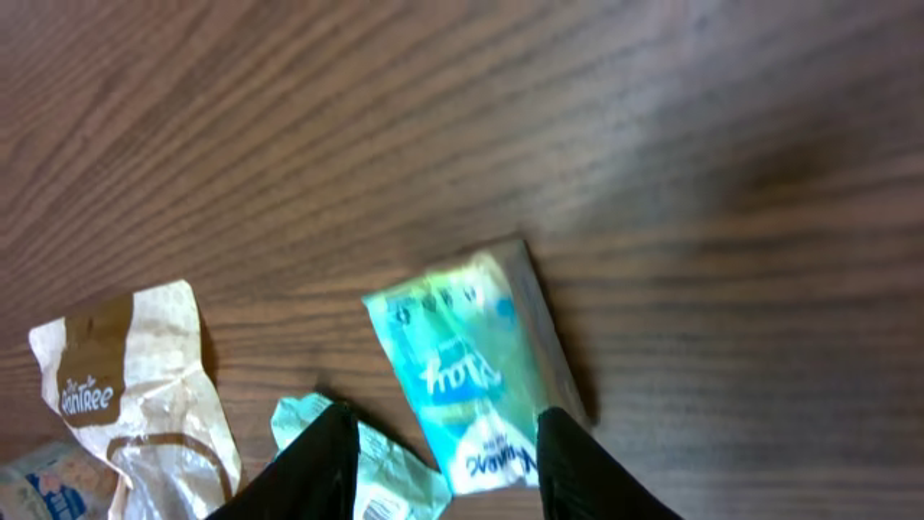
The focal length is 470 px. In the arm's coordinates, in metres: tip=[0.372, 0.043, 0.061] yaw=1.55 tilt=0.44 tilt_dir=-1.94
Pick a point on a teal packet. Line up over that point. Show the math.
Teal packet: pixel (459, 319)
Going straight down, the gripper lands at: (523, 338)
Gap right in the picture ~ -0.019 m
Gap up in the picture ~ 0.004 m
Picture right, in the arm's axes = (cos(yaw), sin(yaw)) = (cos(1.55), sin(1.55)) = (0.021, 1.000)
Picture up, in the arm's axes = (-sin(yaw), cos(yaw)) = (-1.000, 0.021)
Move = gap right * picture right + gap up * picture up = -0.019 * (0.021, 1.000) + 0.004 * (-1.000, 0.021) = (-0.004, -0.019) m
New position = tip + move = (0.372, 0.043) + (-0.004, -0.019) = (0.368, 0.024) m
Distance to move = sqrt((-0.004)**2 + (-0.019)**2) = 0.019 m
Lined up before the move (within 0.02 m)? 0.019 < 0.02, so yes
